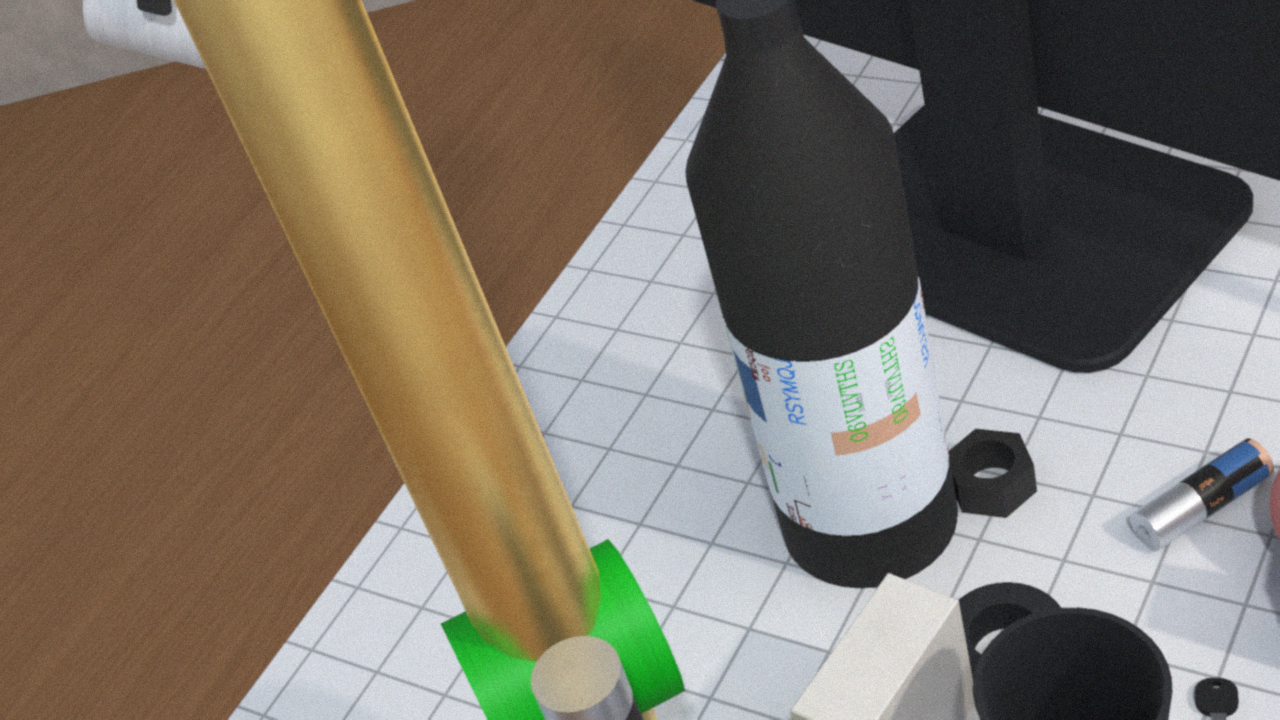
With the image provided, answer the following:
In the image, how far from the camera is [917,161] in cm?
109.0

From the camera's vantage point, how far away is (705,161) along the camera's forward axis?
2.434 ft

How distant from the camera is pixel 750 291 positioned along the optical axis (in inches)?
29.99

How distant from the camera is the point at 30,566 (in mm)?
2268

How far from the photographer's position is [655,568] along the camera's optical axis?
923 mm

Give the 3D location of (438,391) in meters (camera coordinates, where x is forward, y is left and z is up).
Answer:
(0.597, 0.066, -0.010)

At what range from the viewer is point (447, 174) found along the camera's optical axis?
2662mm

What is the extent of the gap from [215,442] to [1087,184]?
1.55m

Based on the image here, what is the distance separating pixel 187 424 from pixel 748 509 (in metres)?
1.59

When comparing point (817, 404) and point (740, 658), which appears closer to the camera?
point (817, 404)

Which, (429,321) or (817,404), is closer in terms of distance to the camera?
(429,321)

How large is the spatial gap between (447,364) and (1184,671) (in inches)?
15.62

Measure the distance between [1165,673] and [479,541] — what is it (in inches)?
10.58

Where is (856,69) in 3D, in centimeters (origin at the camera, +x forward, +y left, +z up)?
(118.8, -14.1, 18.9)

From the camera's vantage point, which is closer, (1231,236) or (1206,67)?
(1206,67)

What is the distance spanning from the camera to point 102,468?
237.0cm

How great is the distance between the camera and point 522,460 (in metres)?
0.62
